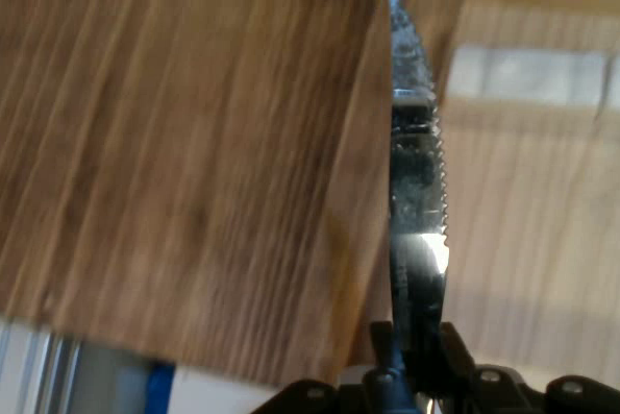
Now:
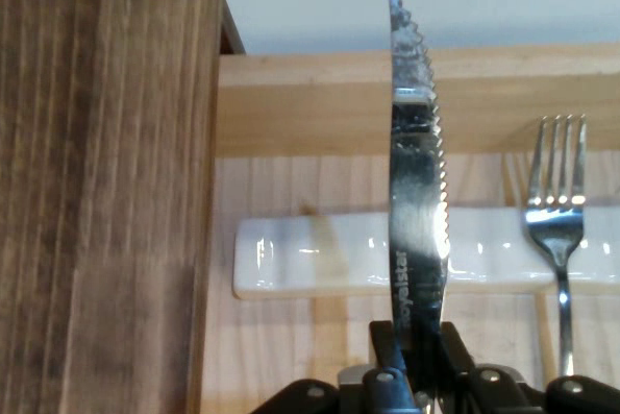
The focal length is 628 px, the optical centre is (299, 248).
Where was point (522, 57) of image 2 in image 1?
out of view
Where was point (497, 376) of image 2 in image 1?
on the gripper
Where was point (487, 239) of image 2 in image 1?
out of view
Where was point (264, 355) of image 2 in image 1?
[452, 150]
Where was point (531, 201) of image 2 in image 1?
out of view
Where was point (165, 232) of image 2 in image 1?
[428, 14]
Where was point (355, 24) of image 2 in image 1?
out of view
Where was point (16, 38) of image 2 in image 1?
out of view
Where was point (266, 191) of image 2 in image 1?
[475, 34]
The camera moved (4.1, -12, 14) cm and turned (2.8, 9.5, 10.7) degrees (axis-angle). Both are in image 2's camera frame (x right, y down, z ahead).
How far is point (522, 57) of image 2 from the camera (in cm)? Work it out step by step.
In image 1: out of view, so can't triangulate
Depth by eye ≈ 27.8 cm
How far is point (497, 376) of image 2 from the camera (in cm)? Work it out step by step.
In image 1: it moves with the camera, so can't triangulate
Depth by eye ≈ 13.8 cm
